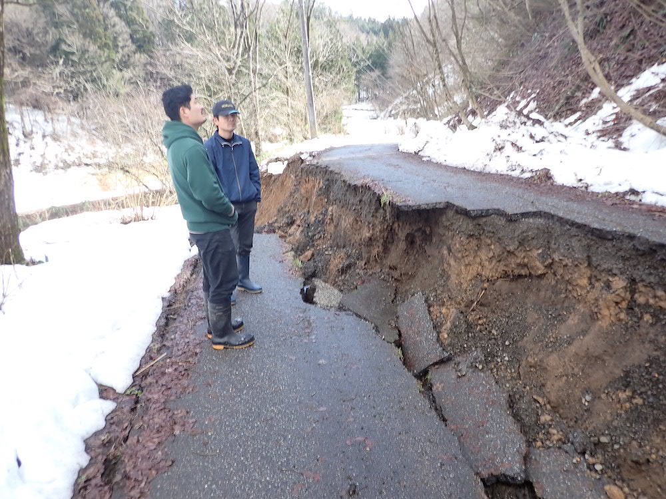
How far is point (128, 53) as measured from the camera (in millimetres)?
27328

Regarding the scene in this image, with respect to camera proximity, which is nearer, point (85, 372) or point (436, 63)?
point (85, 372)

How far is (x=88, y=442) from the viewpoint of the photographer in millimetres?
2402

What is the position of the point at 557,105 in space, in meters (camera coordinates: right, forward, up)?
(4.65, 7.11, 2.98)

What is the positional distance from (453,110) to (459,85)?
5.30 ft

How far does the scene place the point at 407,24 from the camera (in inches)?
394

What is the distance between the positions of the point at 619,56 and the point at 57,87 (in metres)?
30.9

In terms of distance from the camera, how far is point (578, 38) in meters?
4.86

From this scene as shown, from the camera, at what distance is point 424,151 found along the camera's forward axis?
7914 mm

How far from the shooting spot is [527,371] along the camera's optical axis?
2770mm

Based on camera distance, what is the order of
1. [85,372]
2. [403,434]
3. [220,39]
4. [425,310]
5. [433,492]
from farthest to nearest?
[220,39], [425,310], [85,372], [403,434], [433,492]

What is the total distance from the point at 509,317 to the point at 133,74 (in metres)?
27.3

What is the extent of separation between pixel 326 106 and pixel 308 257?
17.0m

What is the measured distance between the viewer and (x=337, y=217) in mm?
5516

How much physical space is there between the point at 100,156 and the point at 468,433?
18.8 metres

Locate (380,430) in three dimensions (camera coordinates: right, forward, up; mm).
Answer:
(347, 2502, -1322)

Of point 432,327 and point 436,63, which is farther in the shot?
point 436,63

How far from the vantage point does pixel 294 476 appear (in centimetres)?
217

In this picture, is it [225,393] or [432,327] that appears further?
[432,327]

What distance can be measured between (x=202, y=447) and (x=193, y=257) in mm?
3889

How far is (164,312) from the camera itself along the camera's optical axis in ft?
13.2

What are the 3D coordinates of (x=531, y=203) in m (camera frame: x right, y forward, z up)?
(2.01, 3.49, 0.47)

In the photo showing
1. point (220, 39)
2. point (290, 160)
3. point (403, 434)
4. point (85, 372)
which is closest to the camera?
point (403, 434)
